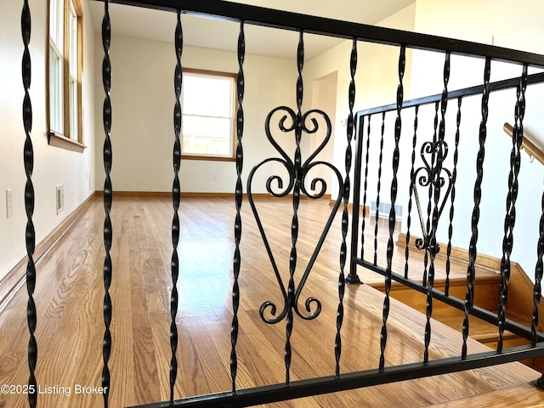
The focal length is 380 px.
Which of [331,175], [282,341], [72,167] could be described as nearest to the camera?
[282,341]

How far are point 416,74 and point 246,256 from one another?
1999mm

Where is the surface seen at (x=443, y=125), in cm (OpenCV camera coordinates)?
(43, -20, 96)

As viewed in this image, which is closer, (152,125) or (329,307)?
(329,307)

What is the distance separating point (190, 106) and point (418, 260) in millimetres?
4748

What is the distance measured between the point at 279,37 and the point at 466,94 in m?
4.68

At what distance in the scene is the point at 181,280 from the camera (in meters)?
1.75

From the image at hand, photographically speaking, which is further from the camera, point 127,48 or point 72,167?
point 127,48

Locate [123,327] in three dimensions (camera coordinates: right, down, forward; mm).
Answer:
(-467, 390, 1201)

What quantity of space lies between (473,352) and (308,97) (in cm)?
579

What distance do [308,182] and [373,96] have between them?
2112 millimetres

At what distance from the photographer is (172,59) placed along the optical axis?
5.97 meters

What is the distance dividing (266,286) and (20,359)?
95 cm

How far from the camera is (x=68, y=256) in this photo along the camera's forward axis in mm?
2078

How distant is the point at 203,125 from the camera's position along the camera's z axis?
626 cm

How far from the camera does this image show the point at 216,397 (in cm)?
73

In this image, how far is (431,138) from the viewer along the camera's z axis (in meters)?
2.86

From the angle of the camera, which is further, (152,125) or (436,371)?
(152,125)

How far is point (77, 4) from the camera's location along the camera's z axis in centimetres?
363

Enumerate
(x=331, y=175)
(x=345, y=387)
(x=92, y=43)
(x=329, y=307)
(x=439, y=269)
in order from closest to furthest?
1. (x=345, y=387)
2. (x=329, y=307)
3. (x=439, y=269)
4. (x=92, y=43)
5. (x=331, y=175)

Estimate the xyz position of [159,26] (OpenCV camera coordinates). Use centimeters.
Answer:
(-155, -244, 524)

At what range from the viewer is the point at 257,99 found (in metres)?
6.46

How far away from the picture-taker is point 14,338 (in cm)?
110
